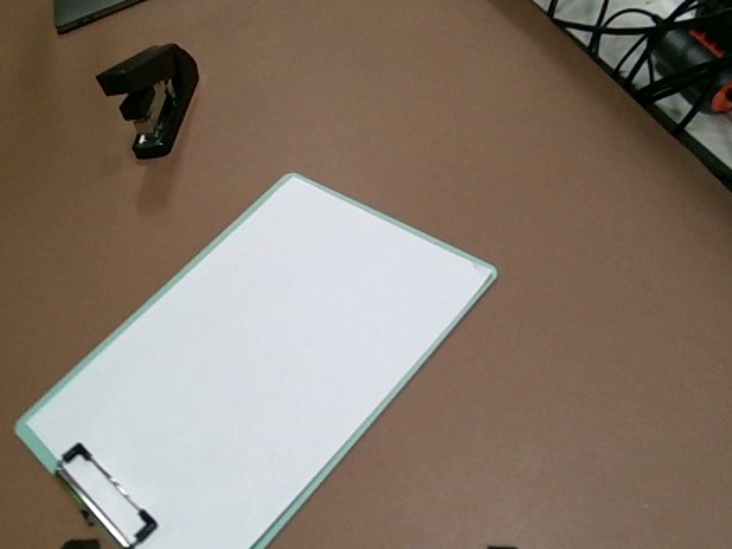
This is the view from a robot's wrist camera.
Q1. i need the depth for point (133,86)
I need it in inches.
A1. It's about 23.8 in away.

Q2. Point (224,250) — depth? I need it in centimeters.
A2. It's about 54.4 cm away.

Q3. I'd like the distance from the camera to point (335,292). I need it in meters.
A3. 0.490 m or so.

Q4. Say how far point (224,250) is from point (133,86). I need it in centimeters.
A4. approx 18.9 cm

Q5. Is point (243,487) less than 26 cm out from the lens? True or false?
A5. False

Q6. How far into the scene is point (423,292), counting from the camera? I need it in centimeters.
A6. 47.3 cm.

